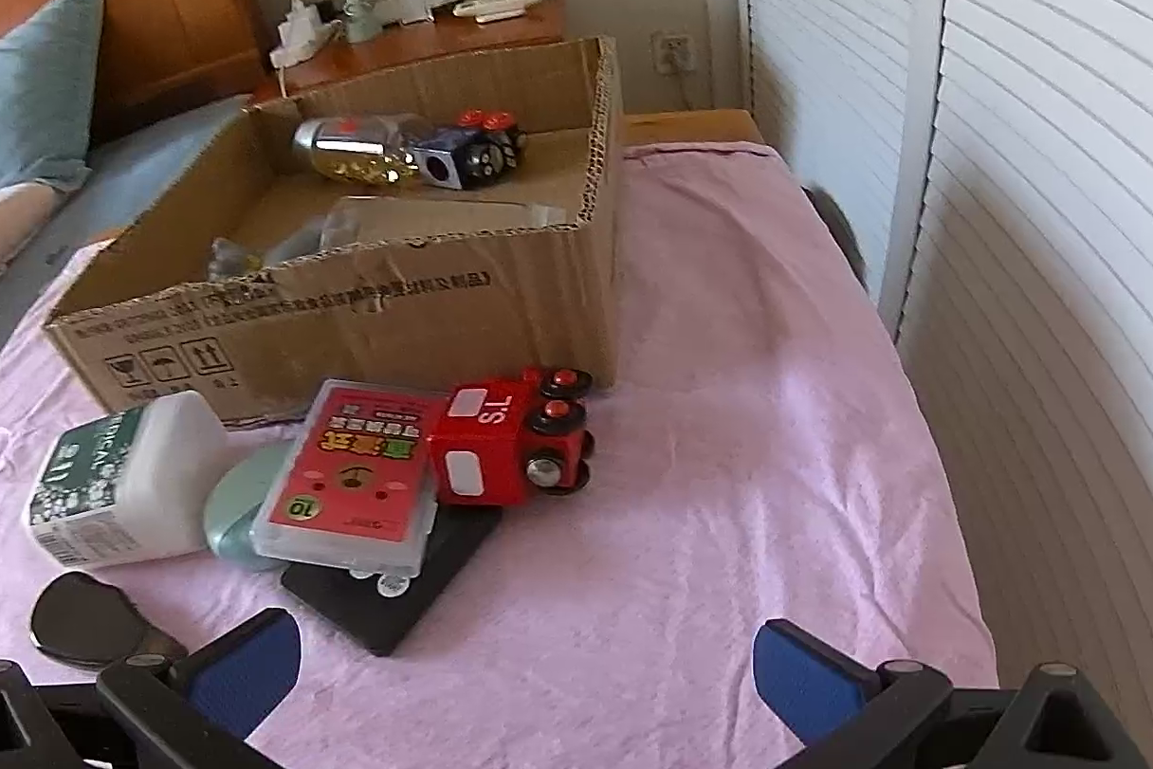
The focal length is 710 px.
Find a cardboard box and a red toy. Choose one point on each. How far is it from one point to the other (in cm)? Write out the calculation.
Cardboard box: pixel (445, 308), depth ≈ 24.0 cm
Red toy: pixel (507, 441), depth ≈ 21.8 cm
Offset across the image ≈ 5.2 cm
Depth offset = 24.0 - 21.8 = 2.2 cm
Distance = √(offset across the image² + depth offset²) = √(5.2² + 2.2²) = 5.6 cm
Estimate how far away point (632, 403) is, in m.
0.266
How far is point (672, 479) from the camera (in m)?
0.239
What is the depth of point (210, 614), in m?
0.237
